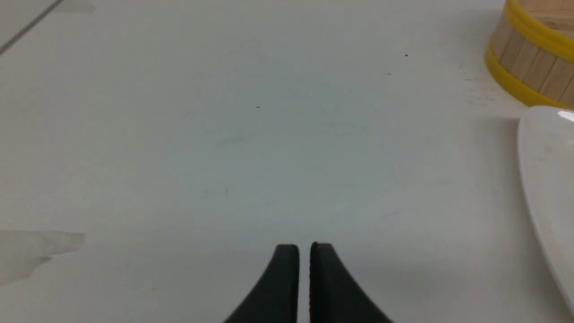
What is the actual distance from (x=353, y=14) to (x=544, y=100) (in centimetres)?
24.4

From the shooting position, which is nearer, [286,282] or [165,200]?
[286,282]

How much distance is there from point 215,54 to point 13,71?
0.190m

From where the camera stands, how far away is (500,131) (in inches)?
13.73

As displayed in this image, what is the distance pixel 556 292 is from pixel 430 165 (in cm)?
11.7

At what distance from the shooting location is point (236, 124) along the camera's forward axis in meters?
0.342

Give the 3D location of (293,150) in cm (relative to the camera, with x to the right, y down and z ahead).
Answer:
(0.4, -1.3, 32.1)

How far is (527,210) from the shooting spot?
284 millimetres

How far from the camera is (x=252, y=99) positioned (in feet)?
1.209

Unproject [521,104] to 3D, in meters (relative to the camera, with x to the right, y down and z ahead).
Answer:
(0.217, -0.058, 0.381)

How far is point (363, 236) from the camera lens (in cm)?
26.3

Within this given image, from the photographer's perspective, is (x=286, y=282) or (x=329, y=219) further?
(x=329, y=219)

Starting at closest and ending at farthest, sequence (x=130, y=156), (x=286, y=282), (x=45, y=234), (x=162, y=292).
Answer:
1. (x=286, y=282)
2. (x=162, y=292)
3. (x=45, y=234)
4. (x=130, y=156)

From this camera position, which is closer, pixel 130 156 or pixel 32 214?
pixel 32 214

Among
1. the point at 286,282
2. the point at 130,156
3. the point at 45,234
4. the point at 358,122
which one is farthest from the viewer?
the point at 358,122

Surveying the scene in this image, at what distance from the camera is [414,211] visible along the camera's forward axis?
0.279m

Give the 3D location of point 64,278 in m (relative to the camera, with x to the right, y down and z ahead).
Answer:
(-0.128, 0.064, 0.233)

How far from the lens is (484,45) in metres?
0.463

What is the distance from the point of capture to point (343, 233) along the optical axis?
264mm

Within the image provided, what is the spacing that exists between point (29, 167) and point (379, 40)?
36.5 cm

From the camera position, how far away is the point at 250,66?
409 mm

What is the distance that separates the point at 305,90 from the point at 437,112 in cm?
12.2

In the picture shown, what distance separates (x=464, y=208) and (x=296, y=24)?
0.303 meters
